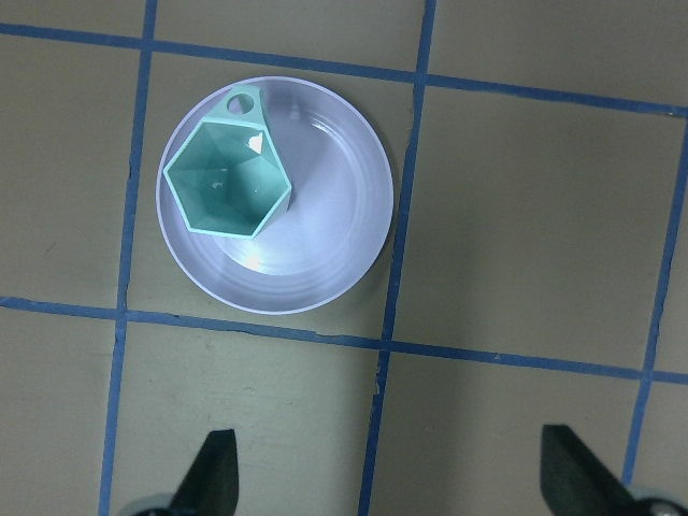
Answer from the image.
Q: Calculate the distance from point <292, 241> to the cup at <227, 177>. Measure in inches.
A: ~3.2 inches
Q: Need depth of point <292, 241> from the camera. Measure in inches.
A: ~17.6 inches
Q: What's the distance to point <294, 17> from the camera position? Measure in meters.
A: ~0.436 meters
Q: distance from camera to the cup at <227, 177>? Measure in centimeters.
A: ~44.0 centimeters
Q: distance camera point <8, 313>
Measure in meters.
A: ~0.457 meters
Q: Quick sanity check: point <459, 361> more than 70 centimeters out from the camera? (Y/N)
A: N
